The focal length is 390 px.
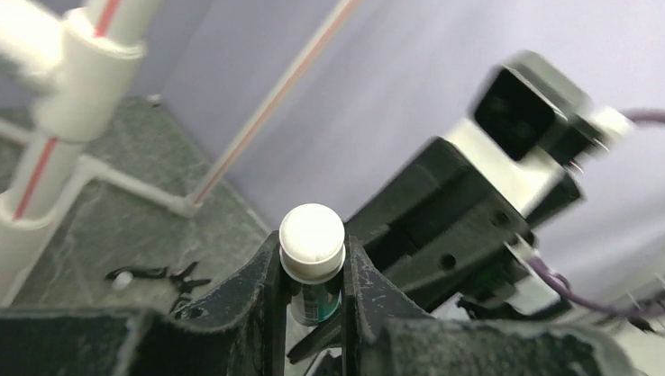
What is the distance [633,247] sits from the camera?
2.460 feet

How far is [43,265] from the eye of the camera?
55.1 centimetres

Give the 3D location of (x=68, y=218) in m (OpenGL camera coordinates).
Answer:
(-0.424, -0.048, -0.620)

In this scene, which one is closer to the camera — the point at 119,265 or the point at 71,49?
the point at 71,49

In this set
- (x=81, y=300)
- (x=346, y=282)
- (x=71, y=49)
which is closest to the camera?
(x=346, y=282)

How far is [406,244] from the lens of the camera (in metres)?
0.214

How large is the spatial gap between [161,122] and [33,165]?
2.481 ft

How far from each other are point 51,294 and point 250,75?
573 millimetres

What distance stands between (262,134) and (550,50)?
1.995 ft

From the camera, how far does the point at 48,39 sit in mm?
176

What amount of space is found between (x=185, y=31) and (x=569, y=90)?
0.868 meters

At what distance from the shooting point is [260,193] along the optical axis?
968mm

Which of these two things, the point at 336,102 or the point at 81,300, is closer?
the point at 81,300

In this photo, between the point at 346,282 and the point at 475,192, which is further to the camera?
the point at 475,192

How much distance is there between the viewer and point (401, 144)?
0.814 meters

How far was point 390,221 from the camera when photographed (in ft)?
0.638

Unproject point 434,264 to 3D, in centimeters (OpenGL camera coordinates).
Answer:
(4.9, -3.7, -18.5)

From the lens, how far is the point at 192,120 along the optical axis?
97.8cm

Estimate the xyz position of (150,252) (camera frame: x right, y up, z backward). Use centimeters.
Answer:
(-31.9, -11.3, -68.0)

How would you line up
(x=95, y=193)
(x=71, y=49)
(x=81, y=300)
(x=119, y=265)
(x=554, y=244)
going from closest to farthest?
(x=71, y=49), (x=81, y=300), (x=119, y=265), (x=95, y=193), (x=554, y=244)

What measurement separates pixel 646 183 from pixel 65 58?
88.6 centimetres

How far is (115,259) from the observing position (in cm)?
63.0

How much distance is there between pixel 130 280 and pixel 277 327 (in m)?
0.596
